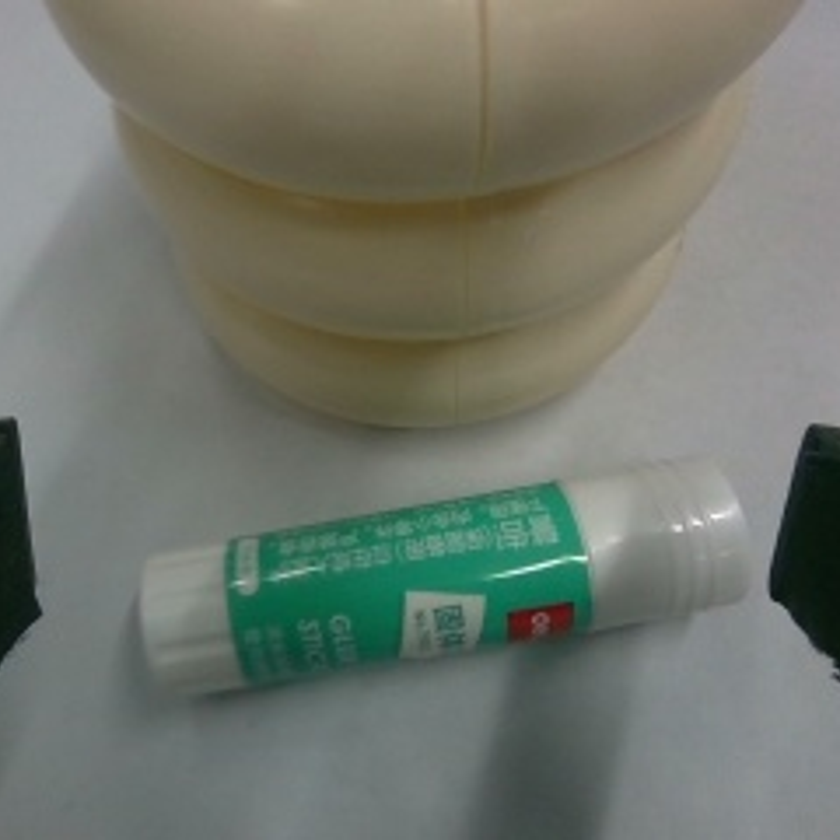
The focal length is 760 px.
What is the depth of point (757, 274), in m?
0.163
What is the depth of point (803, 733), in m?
0.127
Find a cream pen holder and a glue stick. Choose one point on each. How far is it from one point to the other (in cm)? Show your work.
Cream pen holder: at (428, 166), depth: about 8.5 cm
Glue stick: at (558, 558), depth: about 12.0 cm
Offset across the image: about 5.6 cm
Depth offset = 12.0 - 8.5 = 3.5 cm
Distance = sqrt(offset across the image^2 + depth offset^2) = sqrt(5.6^2 + 3.5^2) = 6.6 cm
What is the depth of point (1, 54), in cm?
21.9
